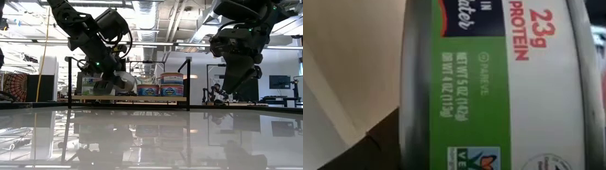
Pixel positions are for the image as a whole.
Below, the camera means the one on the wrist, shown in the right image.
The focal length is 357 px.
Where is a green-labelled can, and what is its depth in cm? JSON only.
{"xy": [501, 88], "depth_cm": 6.2}
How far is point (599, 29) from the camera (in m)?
3.361
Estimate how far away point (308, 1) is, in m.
0.102
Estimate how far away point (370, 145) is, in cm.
7.0
